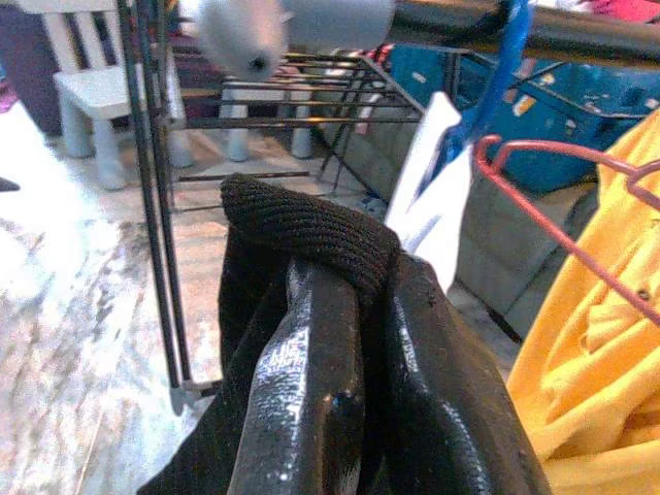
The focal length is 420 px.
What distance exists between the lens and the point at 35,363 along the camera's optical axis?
89.0cm

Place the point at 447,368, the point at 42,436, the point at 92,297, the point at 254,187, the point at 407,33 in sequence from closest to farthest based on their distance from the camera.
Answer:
the point at 447,368 < the point at 254,187 < the point at 407,33 < the point at 42,436 < the point at 92,297

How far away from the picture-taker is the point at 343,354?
0.058m

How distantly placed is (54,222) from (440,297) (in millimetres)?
1395

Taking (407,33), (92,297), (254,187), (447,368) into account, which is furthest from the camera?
(92,297)

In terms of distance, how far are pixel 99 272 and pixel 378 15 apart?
1154mm

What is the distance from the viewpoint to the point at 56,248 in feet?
3.718

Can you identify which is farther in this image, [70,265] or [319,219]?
[70,265]

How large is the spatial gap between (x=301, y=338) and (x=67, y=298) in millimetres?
1159

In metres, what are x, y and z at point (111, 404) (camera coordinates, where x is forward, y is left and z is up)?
(0.850, 0.448, -0.321)

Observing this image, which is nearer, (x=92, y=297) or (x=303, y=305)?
(x=303, y=305)

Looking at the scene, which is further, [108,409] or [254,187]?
[108,409]

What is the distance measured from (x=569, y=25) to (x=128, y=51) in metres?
0.639

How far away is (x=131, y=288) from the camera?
1.071 metres

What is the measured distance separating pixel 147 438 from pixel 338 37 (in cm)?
88.8

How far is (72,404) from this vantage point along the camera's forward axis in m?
0.839

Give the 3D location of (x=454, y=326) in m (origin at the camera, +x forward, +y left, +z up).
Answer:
(0.065, -0.019, -0.012)

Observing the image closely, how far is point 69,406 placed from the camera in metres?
0.835

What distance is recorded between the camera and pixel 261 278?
0.094 m

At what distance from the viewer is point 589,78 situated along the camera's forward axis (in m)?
0.775

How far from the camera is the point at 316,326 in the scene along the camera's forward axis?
0.062m

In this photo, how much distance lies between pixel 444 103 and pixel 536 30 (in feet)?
0.169

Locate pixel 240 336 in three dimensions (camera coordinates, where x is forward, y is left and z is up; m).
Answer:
(0.107, 0.023, -0.023)
